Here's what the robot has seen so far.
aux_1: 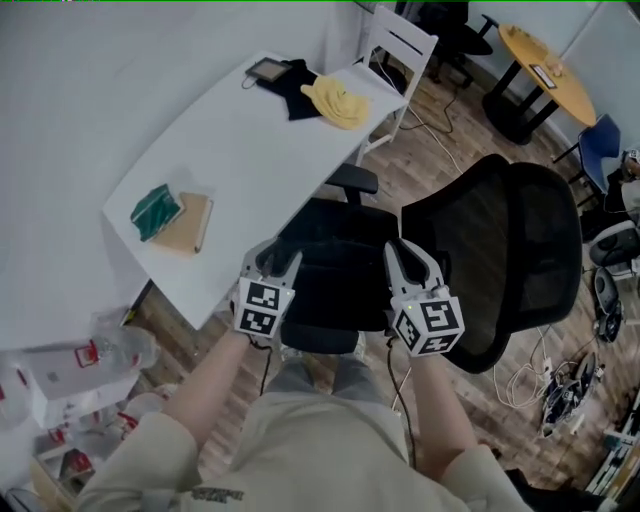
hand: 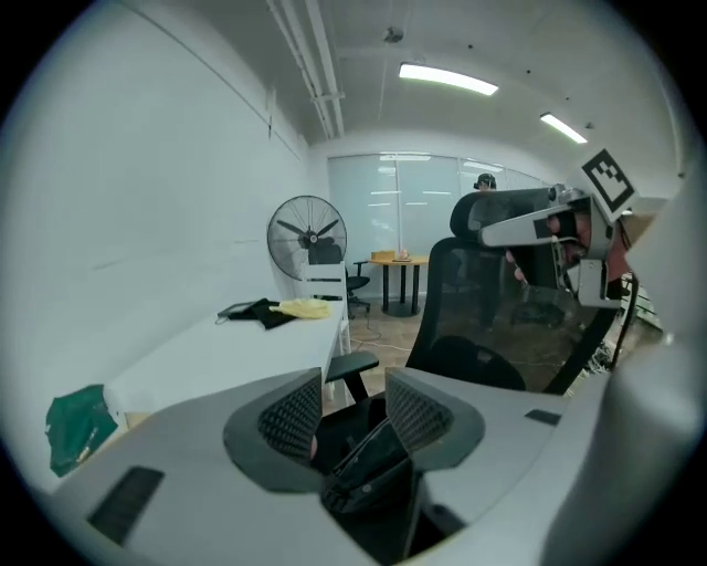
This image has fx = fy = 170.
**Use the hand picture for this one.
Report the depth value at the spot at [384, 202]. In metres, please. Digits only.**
2.62

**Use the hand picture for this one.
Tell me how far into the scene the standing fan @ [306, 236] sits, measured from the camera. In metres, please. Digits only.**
1.50

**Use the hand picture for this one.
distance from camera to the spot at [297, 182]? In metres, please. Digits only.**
1.93

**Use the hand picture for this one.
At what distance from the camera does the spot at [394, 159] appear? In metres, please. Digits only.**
2.38

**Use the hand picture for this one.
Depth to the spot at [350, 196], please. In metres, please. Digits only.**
2.62

